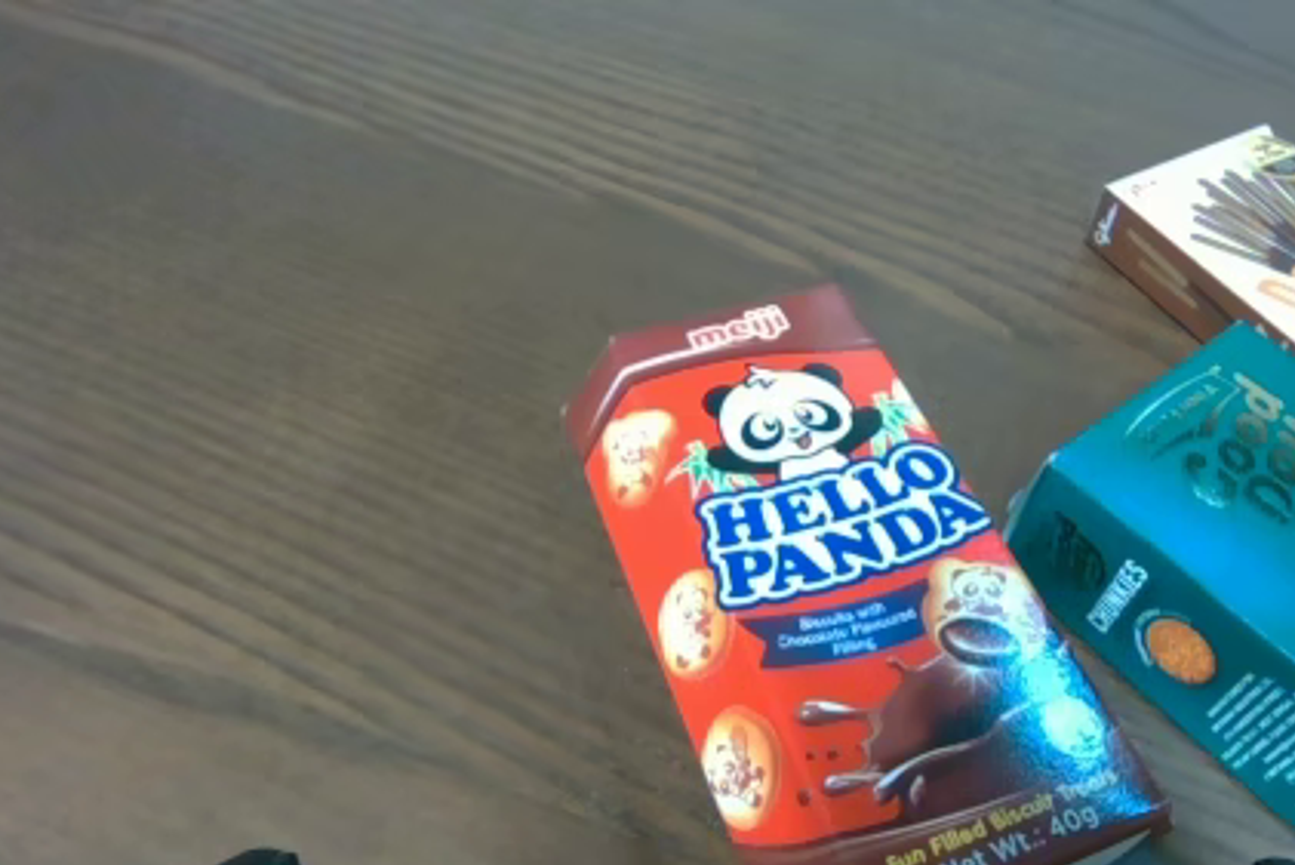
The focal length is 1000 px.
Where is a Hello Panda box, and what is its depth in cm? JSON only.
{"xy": [924, 774], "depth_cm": 17.2}
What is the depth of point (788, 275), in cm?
30.4
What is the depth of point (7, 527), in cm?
22.8
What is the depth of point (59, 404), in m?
0.250
